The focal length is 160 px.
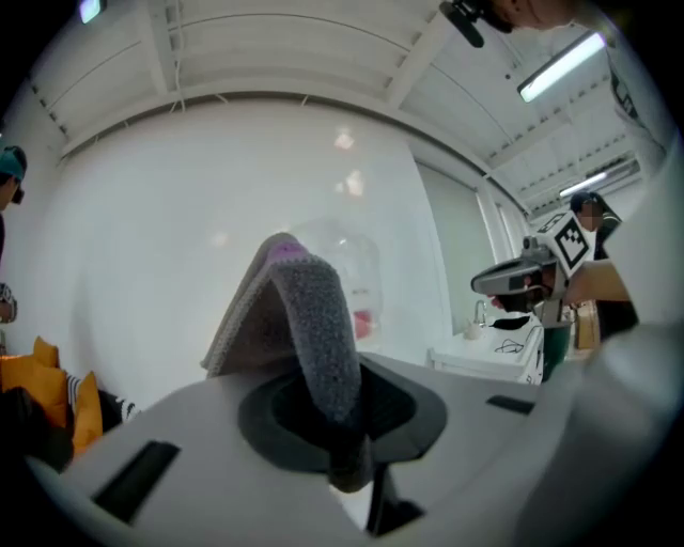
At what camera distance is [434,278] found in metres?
0.974

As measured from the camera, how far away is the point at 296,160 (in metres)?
0.837

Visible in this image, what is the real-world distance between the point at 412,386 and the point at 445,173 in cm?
246.5

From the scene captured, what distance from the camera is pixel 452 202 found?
1585 millimetres

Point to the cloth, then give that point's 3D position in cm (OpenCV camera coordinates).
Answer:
[307, 314], at (-1.4, 1.7, 6.4)

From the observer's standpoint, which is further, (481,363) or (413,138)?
(413,138)

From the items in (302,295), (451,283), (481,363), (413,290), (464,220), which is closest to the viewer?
(302,295)

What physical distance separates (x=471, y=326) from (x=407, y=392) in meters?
1.276

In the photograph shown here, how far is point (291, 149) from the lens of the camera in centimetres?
84.4

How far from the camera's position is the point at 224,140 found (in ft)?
2.369

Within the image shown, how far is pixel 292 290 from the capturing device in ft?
0.213

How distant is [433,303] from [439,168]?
176.2 cm

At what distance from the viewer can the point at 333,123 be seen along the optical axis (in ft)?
3.316

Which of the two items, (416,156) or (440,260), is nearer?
(440,260)

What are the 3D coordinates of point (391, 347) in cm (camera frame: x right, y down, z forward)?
(25.9, 38.7, 77.5)

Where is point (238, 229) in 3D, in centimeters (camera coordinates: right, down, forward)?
(-48.1, -20.7, 66.8)

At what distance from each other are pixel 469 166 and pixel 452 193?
662 mm

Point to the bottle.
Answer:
(363,271)

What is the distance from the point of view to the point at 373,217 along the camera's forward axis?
35.79 inches
